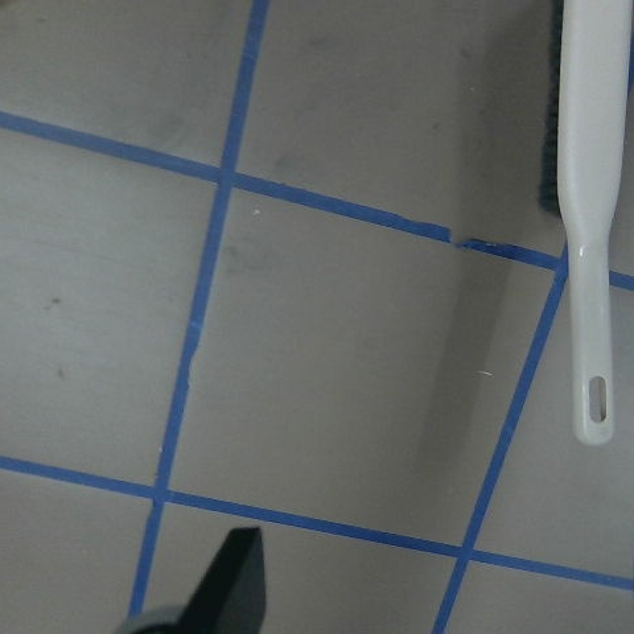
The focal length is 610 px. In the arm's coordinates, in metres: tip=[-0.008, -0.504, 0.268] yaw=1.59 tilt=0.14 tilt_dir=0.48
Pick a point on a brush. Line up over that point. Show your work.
Brush: at (585, 126)
Where the gripper would land: (395, 315)
Offset right in the picture: about 0.111 m
Offset up in the picture: about 0.124 m
Picture right, in the arm's axes = (cos(yaw), sin(yaw)) = (cos(1.59), sin(1.59)) = (-0.019, 1.000)
Picture up, in the arm's axes = (-sin(yaw), cos(yaw)) = (-1.000, -0.019)
Move = offset right * picture right + offset up * picture up = 0.111 * (-0.019, 1.000) + 0.124 * (-1.000, -0.019) = (-0.126, 0.109) m
New position = tip + move = (-0.008, -0.504) + (-0.126, 0.109) = (-0.134, -0.395) m
Distance to move = sqrt((-0.126)^2 + 0.109^2) = 0.167 m
Lined up before the move (within 0.02 m)? 0.167 >= 0.02, so no
